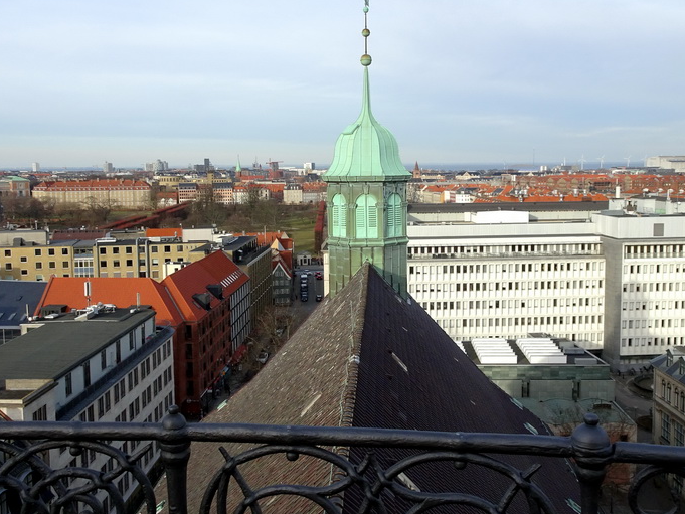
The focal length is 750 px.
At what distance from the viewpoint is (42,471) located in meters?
2.90

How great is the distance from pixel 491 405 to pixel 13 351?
1634cm

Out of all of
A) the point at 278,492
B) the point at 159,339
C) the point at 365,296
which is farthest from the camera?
the point at 159,339

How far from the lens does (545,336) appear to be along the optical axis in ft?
155

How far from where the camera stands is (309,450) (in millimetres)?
2696

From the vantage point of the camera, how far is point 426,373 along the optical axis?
11.5 m

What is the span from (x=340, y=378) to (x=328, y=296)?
11084 mm

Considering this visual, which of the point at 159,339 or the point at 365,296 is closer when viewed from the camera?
the point at 365,296

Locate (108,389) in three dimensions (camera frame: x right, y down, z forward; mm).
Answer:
(-7736, 4380, 25182)

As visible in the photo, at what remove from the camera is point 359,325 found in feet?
35.5

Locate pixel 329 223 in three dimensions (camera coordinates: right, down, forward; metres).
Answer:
(-0.37, -0.95, 21.56)

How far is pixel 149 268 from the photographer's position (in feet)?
191

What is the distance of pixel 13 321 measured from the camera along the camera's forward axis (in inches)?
1522

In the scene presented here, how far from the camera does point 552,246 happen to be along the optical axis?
50.2 m

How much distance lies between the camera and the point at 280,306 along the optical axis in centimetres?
6435

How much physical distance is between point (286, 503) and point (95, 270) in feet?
181

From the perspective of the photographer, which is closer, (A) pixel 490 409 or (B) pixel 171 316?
(A) pixel 490 409

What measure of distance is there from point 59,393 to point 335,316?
11.8 m

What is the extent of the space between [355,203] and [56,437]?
721 inches

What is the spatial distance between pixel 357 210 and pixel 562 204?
57775 mm

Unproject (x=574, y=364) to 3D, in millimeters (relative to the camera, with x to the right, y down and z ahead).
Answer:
(10704, 4954, 34695)

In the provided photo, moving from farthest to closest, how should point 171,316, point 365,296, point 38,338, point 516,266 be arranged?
point 516,266 → point 171,316 → point 38,338 → point 365,296
